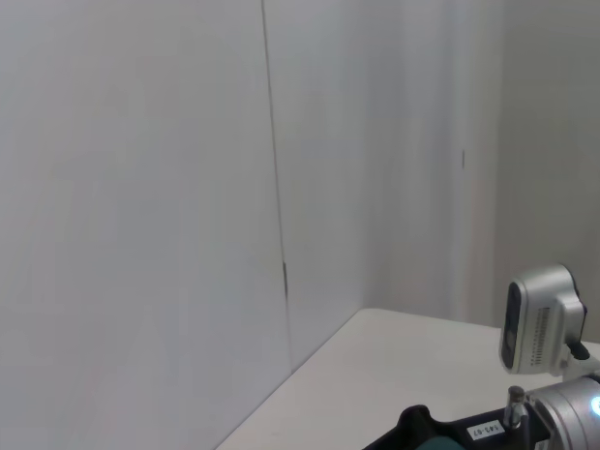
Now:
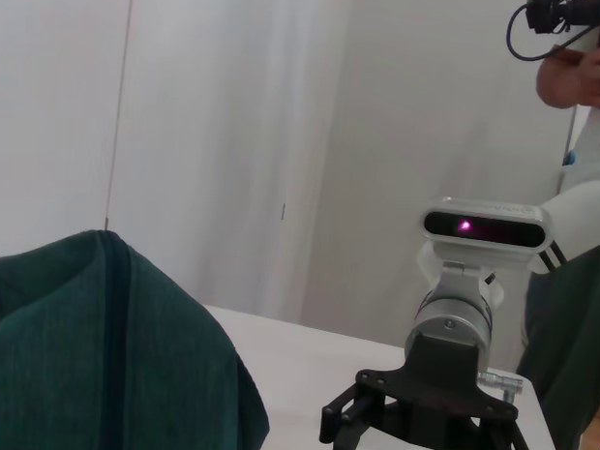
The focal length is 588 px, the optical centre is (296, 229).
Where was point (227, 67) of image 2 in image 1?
[380, 32]
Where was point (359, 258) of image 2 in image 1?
[559, 185]
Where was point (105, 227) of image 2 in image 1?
[285, 277]
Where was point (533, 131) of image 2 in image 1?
out of view
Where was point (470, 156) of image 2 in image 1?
out of view
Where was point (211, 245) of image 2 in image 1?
[392, 235]
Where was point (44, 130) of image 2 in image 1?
[200, 212]
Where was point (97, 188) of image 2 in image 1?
[266, 241]
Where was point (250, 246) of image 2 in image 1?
[432, 214]
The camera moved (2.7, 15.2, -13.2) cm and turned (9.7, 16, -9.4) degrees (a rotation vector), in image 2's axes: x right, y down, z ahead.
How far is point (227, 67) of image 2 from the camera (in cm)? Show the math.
Match in image 1: (380, 32)
Lens distortion: small
Corrected for the turn = (380, 32) rotated by (-9.7, -16, 9.4) degrees = (237, 141)
Disparity in y = 141 - 67 = 74 px
Pixels from centre = 141 - 229 = -88 px
Depth = (focal length * move down - pixels from centre * move ahead) / disparity = (588 * 15.2 - (-88) * (-13.2)) / 74 = (8937.6 - 1161.6) / 74 = 7776 / 74 = 105.1 cm
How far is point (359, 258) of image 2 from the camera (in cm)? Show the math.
Match in image 1: (559, 185)
Lens distortion: small
Corrected for the turn = (559, 185) rotated by (-9.7, -16, 9.4) degrees = (377, 312)
Disparity in y = 312 - 258 = 54 px
Pixels from centre = 312 - 229 = 83 px
Depth = (focal length * move down - pixels from centre * move ahead) / disparity = (588 * 15.2 - 83 * (-13.2)) / 54 = (8937.6 - (-1095.6)) / 54 = 10033.2 / 54 = 185.8 cm
